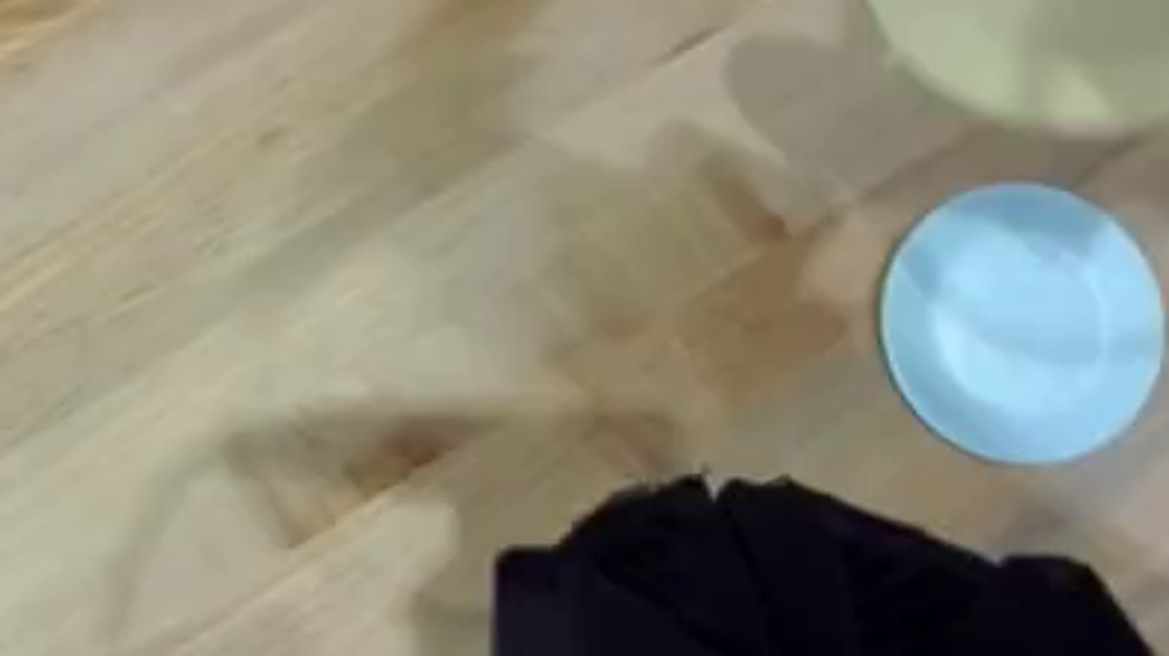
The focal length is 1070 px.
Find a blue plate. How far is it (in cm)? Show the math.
Location: (1023, 316)
Endpoints: (878, 323), (1167, 323)
Apparent span = 1167 − 878 = 289 px
Real span ≈ 11.7 cm
Depth = focal length × real span / apparent span = 1070 × 11.7 / 289 = 43.3 cm
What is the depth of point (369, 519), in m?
0.418
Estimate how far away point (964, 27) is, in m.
0.297
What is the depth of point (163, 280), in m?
0.424
